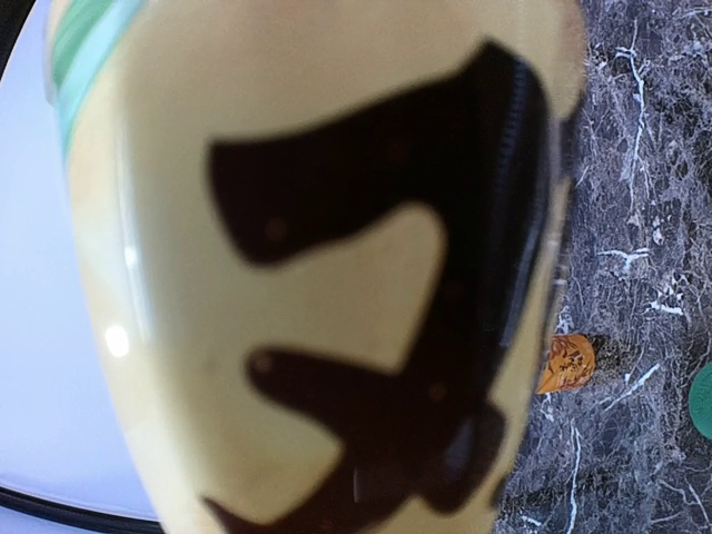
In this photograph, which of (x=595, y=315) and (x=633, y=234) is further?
(x=595, y=315)

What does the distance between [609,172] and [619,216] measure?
0.05 meters

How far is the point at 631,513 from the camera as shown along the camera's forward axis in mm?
251

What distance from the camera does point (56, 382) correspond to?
1.608ft

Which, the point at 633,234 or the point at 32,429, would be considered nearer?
the point at 633,234

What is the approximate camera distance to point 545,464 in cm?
39.0

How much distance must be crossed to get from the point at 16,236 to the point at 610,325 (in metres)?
0.85

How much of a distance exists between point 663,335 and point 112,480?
807 mm

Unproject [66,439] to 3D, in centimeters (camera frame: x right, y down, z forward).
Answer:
(-48.5, 29.7, 48.9)

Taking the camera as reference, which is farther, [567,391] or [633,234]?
[567,391]

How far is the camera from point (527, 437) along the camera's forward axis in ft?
1.42

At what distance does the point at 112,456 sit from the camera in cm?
51.3

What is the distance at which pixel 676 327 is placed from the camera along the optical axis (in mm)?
255

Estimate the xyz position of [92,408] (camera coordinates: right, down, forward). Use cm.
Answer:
(-42.1, 23.3, 50.8)

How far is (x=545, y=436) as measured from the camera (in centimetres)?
40.3

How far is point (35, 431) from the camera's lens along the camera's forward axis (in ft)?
1.55

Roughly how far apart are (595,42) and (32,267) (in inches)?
34.78
